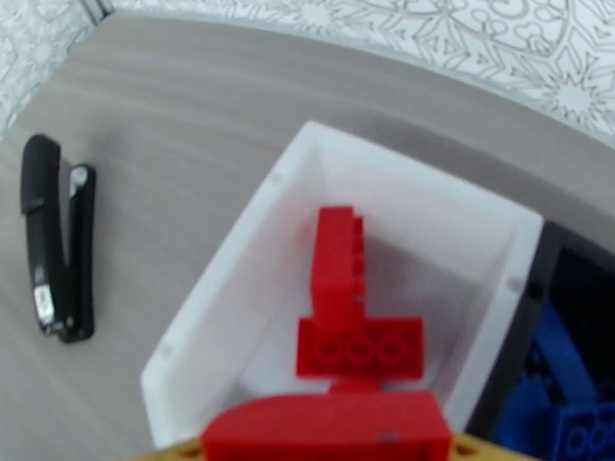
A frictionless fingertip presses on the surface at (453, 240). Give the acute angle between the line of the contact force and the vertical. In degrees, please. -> Approximately 87°
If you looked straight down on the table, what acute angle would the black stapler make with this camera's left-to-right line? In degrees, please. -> Approximately 77°
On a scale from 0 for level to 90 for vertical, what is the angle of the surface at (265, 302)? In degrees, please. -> Approximately 89°
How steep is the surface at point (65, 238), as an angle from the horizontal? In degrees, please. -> Approximately 79°
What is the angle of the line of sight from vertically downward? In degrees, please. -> Approximately 27°
